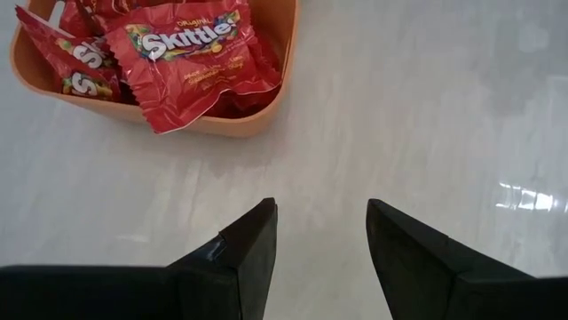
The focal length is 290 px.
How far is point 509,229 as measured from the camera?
20.7cm

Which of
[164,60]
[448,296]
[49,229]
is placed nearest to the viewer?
[448,296]

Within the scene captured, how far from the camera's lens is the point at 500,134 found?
8.74 inches

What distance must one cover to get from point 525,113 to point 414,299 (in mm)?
235

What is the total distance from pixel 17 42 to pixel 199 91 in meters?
0.108

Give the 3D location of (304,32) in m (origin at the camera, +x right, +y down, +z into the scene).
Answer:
(0.015, -0.107, 0.235)

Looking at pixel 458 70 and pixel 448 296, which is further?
pixel 458 70

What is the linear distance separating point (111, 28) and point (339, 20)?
0.169 m

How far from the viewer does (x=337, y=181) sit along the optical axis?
8.26 inches

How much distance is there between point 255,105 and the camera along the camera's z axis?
0.568 feet

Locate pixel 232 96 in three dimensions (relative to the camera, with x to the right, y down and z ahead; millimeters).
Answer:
(-30, -37, 161)

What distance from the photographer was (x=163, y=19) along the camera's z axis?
157 millimetres

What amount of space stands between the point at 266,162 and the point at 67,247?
0.486 ft

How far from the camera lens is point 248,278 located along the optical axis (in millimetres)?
66

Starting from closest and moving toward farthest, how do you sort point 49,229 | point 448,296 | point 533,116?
point 448,296
point 49,229
point 533,116

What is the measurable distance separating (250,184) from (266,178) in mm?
12

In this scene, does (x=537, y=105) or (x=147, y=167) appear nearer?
(x=147, y=167)

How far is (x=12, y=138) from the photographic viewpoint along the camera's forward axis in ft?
0.684

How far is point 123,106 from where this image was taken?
153 millimetres

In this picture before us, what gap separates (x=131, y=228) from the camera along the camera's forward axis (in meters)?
0.198

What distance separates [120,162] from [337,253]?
0.169 metres

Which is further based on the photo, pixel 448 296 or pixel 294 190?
pixel 294 190

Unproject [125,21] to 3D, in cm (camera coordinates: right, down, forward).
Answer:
(-8.6, -7.5, 15.2)
